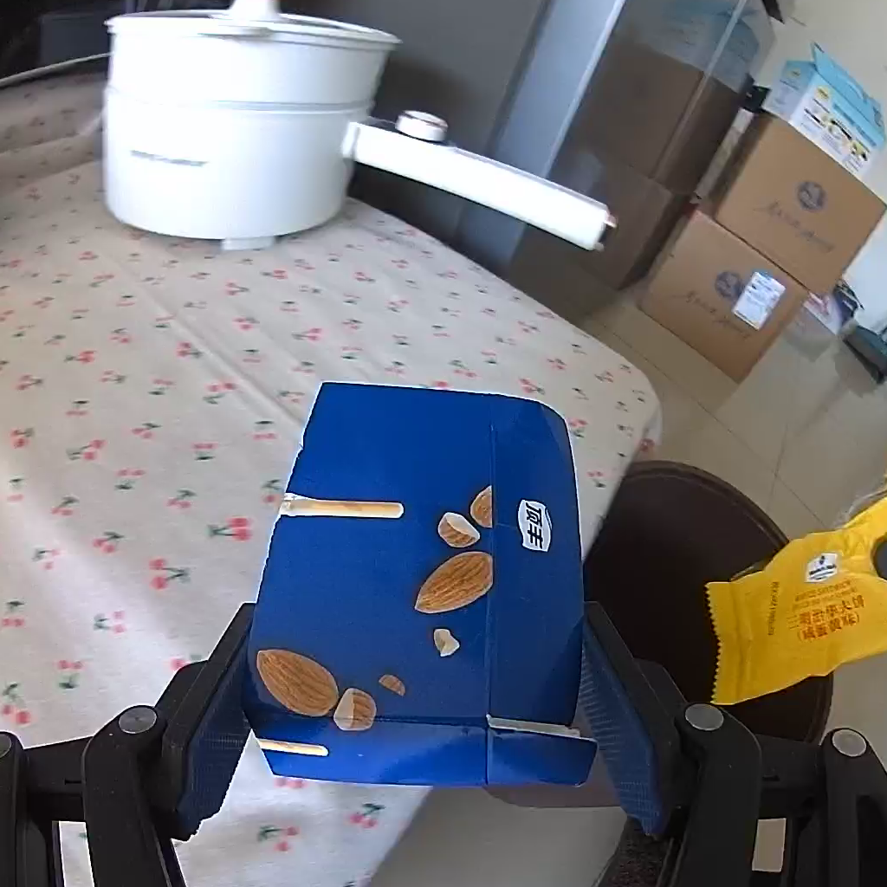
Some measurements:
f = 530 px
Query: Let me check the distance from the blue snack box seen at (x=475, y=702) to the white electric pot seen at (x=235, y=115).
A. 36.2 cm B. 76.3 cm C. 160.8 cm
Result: A
